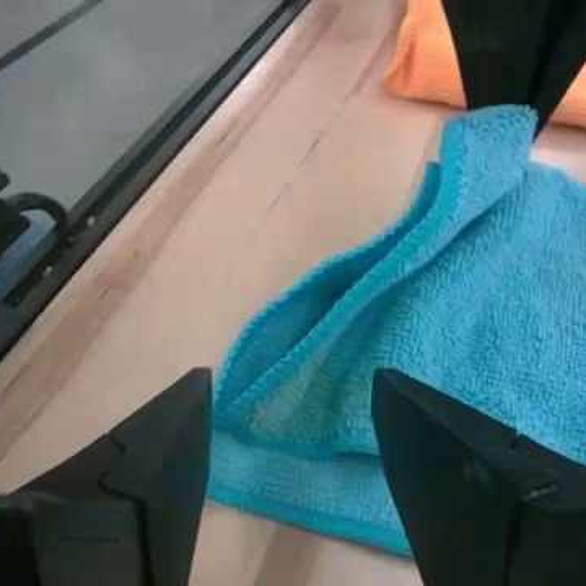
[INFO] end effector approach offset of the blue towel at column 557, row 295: 7.4 cm
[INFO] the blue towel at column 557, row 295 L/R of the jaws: right
